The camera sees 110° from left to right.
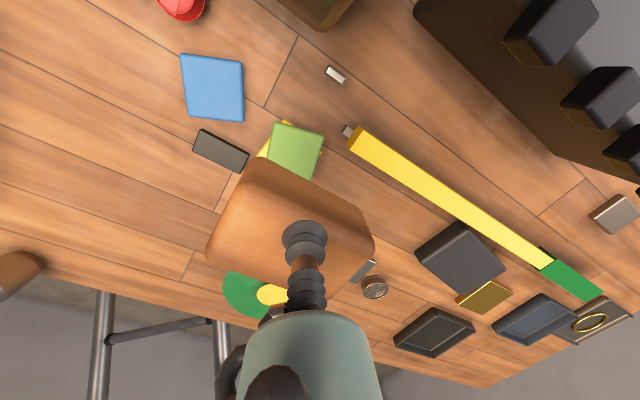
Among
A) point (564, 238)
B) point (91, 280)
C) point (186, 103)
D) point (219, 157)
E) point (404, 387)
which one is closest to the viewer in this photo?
point (186, 103)

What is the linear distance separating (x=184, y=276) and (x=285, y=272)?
1.065 ft

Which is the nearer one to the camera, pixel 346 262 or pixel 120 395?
pixel 346 262

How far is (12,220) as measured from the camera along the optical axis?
300 mm

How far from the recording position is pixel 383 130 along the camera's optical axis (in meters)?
0.277

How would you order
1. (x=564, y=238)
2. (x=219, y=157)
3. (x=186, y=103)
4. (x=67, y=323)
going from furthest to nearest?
(x=67, y=323) → (x=564, y=238) → (x=219, y=157) → (x=186, y=103)

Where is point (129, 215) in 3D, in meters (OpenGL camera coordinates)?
(-0.260, -0.021, -0.310)

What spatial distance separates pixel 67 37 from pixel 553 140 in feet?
1.689

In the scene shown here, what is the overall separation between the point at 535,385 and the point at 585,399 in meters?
0.216

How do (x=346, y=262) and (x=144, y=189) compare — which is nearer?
(x=346, y=262)

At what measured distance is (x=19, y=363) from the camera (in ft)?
3.815

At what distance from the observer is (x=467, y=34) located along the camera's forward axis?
186 millimetres

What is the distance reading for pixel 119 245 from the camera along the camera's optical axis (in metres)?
0.333

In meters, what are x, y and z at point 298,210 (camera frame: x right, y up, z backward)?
(-0.011, -0.005, -0.118)

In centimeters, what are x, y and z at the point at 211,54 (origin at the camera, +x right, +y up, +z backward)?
(-10.8, 14.5, -22.6)

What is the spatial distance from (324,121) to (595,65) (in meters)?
0.210

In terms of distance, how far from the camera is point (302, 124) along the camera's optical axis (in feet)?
0.873

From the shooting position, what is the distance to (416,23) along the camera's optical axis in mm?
225

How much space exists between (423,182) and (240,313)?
1.308 ft

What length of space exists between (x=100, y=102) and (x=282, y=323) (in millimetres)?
314

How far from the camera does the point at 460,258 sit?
0.359 meters

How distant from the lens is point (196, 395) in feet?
4.710

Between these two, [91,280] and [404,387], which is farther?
[404,387]
